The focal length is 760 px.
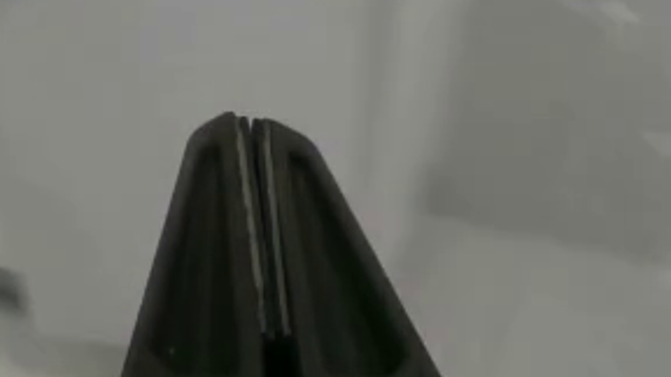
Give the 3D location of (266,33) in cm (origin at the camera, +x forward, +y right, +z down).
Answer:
(74.3, -6.8, -15.0)

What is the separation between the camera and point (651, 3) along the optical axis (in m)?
1.20

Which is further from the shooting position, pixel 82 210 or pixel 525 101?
pixel 525 101

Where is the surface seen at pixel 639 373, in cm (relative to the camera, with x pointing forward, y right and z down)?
(115.6, 40.9, 25.5)

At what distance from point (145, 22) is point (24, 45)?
0.543 feet

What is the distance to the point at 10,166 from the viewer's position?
36.29 inches

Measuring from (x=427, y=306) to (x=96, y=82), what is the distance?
0.64 meters

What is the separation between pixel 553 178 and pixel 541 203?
55 millimetres

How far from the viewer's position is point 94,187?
901mm

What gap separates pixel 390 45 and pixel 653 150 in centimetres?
73.9

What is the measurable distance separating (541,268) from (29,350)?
0.82 m

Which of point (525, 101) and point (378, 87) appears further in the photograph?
point (525, 101)

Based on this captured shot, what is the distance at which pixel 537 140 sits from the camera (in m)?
1.36

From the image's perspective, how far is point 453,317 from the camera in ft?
3.97

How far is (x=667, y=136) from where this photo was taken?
4.260 ft

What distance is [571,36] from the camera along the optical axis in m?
1.25

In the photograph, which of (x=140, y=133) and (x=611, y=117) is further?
(x=611, y=117)

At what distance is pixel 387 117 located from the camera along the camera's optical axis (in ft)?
2.55

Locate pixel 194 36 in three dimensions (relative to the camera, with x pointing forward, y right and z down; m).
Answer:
(0.764, -0.143, -0.154)

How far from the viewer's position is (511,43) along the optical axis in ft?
4.21

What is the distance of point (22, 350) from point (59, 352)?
0.180 feet
